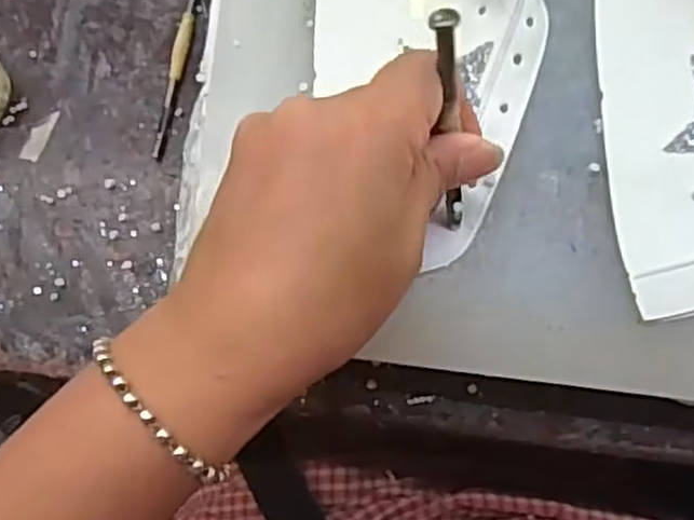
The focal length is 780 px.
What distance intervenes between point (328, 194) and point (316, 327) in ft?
0.128

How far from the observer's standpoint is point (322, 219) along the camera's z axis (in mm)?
228

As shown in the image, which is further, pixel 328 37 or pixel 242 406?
pixel 328 37

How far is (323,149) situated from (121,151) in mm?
178

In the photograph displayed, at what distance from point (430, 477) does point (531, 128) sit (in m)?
0.256

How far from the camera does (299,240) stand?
0.744 ft

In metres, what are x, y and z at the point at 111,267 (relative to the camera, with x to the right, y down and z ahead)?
(-0.112, 0.003, 0.364)

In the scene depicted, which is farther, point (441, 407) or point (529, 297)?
point (441, 407)

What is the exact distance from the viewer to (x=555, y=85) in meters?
0.327

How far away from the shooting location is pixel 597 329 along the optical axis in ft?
1.025

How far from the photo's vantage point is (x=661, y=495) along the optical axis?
1.617 ft

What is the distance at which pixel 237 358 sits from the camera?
0.224 meters

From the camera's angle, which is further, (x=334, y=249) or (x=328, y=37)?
(x=328, y=37)

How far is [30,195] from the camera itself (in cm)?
37.0

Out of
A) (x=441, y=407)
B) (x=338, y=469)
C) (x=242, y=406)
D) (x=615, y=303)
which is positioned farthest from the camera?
(x=338, y=469)

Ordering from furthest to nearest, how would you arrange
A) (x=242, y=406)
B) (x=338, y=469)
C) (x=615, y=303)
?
1. (x=338, y=469)
2. (x=615, y=303)
3. (x=242, y=406)

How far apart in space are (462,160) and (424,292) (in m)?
0.063

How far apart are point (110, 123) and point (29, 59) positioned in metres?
0.054

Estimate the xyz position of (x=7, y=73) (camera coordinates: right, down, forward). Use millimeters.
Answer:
(-169, -92, 379)

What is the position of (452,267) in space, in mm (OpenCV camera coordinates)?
(41, 3, 315)

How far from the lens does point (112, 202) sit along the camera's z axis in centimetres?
36.9

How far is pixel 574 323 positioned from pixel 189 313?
159 millimetres

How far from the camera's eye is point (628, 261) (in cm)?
30.9
